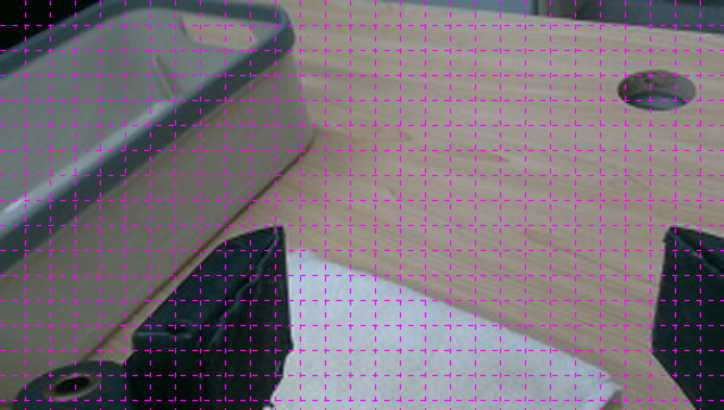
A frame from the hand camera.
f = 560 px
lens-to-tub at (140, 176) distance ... 0.292 m
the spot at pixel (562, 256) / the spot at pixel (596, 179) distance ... 0.062 m
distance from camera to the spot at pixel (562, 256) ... 0.275 m
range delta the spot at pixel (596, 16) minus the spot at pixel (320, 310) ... 1.346 m
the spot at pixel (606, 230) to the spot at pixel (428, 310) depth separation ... 0.067 m
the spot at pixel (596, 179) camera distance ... 0.309 m
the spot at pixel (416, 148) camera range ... 0.372 m
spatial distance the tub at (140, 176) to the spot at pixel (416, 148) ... 0.167 m
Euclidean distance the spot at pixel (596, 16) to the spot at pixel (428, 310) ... 1.611 m
